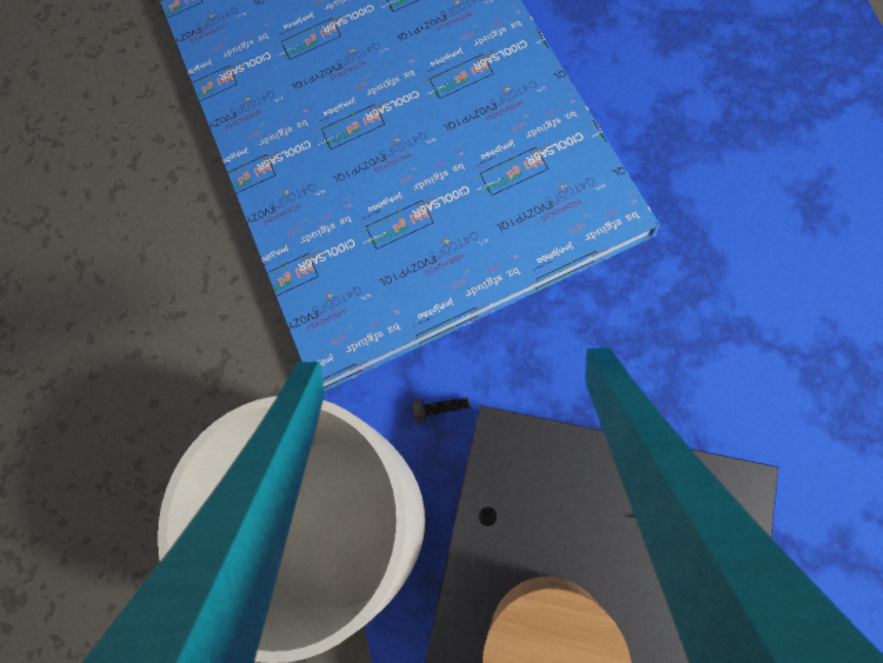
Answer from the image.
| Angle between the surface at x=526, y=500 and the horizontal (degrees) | 0 |
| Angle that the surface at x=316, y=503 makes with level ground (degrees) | 0 |
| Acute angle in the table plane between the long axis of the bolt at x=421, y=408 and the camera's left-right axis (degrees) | 9 |
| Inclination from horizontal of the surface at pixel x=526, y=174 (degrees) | 0 |
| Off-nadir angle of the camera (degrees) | 17 |
